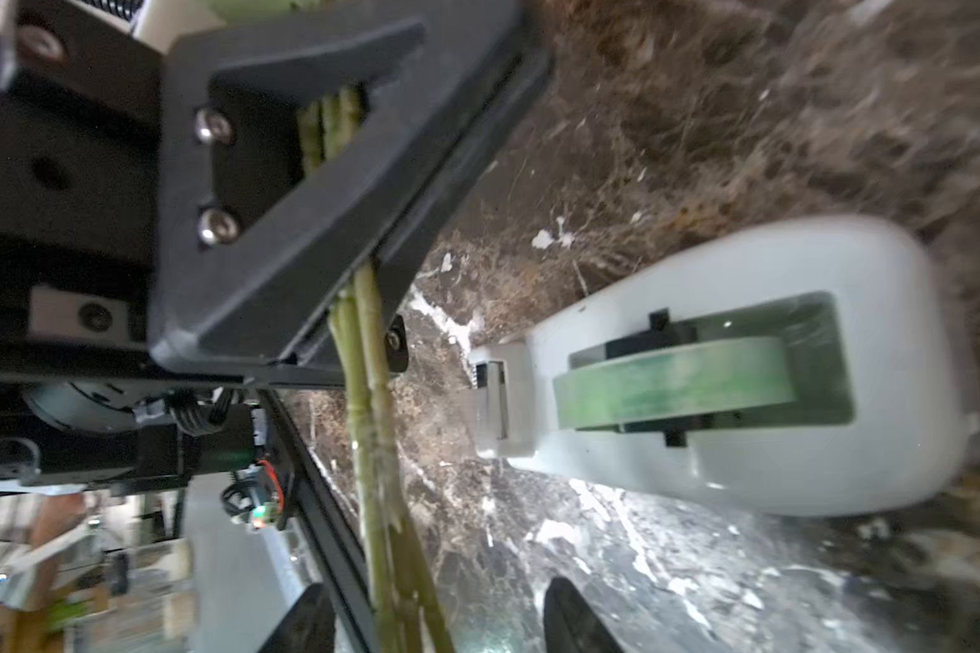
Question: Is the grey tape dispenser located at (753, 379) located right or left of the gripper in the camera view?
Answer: right

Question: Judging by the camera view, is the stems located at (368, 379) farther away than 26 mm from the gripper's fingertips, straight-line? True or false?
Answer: true

